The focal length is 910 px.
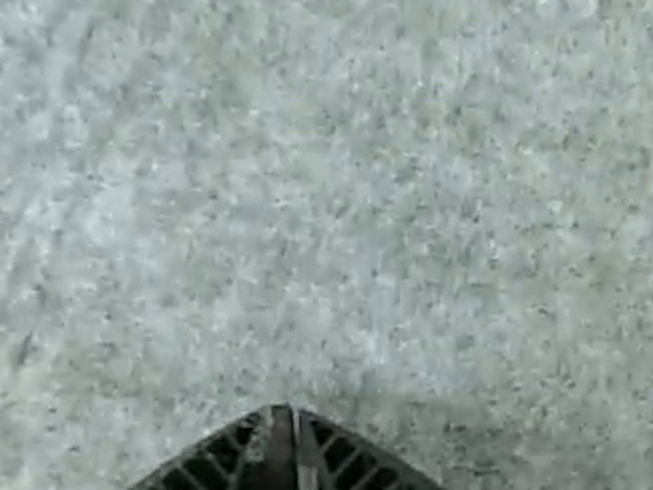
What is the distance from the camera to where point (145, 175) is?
0.154 meters

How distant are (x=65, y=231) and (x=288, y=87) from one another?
4.5 cm

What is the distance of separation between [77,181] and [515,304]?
76 millimetres

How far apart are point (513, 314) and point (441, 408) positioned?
0.063 feet

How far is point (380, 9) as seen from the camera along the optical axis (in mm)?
155

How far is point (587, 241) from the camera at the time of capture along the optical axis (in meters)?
0.148

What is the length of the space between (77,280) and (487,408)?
0.071 m

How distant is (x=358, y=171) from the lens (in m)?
0.152

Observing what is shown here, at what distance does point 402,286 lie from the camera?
0.491 ft

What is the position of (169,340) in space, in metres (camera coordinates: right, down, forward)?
(-0.026, 0.016, 0.151)

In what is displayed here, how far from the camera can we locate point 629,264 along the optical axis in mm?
147

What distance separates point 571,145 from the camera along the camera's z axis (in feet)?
0.493

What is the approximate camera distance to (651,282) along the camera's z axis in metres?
0.147

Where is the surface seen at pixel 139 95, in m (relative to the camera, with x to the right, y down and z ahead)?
(-0.032, -0.025, 0.156)

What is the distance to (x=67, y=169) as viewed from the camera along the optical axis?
0.155 meters

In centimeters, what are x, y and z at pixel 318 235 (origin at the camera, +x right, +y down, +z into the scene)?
(-0.1, -0.1, 15.1)

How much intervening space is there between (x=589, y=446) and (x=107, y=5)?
0.108 meters
